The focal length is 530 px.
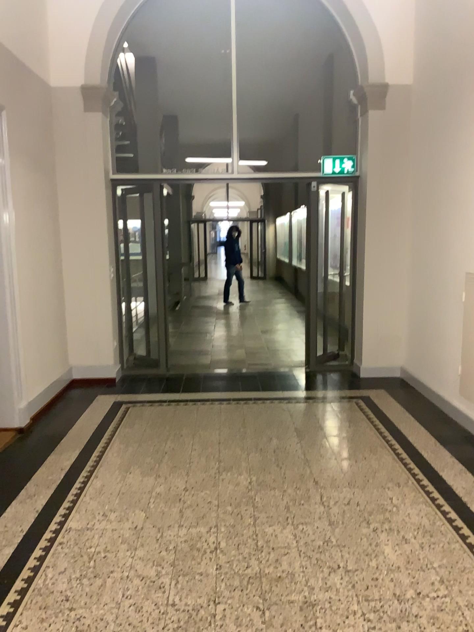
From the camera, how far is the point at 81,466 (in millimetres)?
3494

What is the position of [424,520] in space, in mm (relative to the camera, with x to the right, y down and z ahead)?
(1008, 1132, 2809)

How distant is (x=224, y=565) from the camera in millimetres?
2438

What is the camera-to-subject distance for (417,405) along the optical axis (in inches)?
183

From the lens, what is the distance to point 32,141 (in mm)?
4578

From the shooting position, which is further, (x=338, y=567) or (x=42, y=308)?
(x=42, y=308)

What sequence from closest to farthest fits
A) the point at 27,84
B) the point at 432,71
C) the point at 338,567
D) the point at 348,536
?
the point at 338,567
the point at 348,536
the point at 27,84
the point at 432,71

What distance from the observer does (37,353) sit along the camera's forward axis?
4.52m

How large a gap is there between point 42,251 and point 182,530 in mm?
3077

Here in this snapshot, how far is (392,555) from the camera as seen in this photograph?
250cm

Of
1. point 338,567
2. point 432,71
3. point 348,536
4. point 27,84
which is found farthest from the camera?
point 432,71

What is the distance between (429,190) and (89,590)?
4210 millimetres

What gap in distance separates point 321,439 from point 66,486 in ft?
5.97

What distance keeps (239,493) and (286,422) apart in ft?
4.12

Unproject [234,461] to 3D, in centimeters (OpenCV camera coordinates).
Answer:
(-1, 103, 355)

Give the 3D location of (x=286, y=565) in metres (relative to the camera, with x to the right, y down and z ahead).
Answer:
(0.23, 1.19, 2.44)

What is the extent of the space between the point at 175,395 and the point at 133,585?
2648 millimetres

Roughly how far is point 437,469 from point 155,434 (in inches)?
79.8

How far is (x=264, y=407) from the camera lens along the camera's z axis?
15.3ft

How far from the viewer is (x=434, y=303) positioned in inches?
188

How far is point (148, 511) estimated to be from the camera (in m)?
2.93
